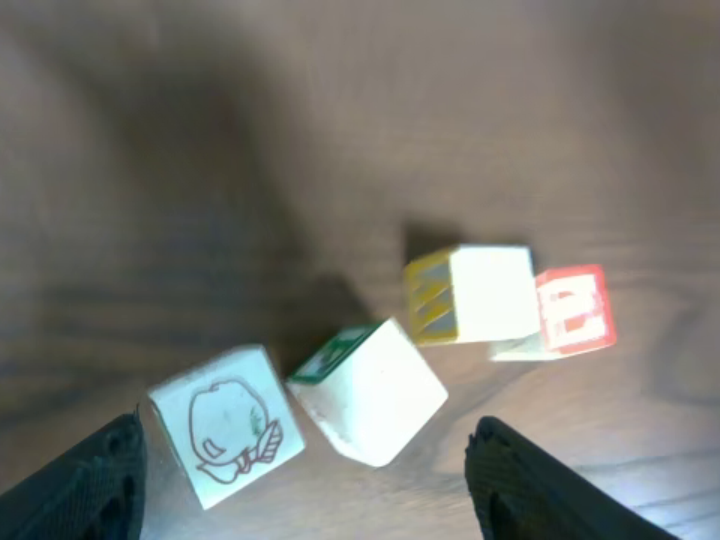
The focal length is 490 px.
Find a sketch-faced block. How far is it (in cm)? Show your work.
Location: (222, 404)
Endpoints: (202, 368), (257, 478)
Apparent size = √((257 − 202)² + (478 − 368)²) = 123 px
Real size ≈ 3.1 cm
Distance from the camera = focal length × real size / apparent size = 490 × 3.1 / 123 = 12.3 cm
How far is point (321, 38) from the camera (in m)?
0.189
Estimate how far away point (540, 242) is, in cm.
21.5
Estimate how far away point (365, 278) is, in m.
0.178
